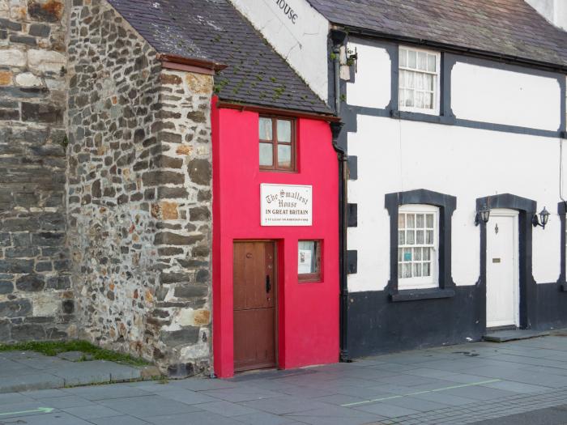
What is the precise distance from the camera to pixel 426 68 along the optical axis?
14.8 meters

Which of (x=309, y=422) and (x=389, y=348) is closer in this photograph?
(x=309, y=422)

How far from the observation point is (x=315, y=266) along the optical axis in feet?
42.3

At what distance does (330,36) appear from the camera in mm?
13398

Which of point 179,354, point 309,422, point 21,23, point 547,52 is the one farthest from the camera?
point 547,52

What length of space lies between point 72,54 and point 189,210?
4030 millimetres

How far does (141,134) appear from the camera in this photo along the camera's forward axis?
11602 mm

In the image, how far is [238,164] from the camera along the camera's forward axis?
11773mm

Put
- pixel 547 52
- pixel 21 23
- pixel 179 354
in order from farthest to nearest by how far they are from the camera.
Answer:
pixel 547 52 > pixel 21 23 > pixel 179 354

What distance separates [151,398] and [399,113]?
6.97m

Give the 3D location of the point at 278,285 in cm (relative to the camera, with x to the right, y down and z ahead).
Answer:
(-8, 114, 1234)

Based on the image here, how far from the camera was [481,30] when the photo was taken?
16.2 m

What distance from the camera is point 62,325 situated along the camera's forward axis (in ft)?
43.6

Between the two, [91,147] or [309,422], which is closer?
[309,422]

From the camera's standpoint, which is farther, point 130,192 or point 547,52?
point 547,52

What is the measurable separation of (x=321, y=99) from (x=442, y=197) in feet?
10.3

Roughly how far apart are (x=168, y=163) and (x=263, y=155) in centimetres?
178

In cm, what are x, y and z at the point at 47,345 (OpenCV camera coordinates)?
(-384, 216, 1285)

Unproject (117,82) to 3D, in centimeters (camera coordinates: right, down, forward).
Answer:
(-256, -200, 1221)

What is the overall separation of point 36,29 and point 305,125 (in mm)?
4884

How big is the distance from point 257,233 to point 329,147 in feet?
6.86

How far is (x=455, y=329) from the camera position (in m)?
14.9

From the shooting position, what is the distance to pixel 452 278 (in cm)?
1479
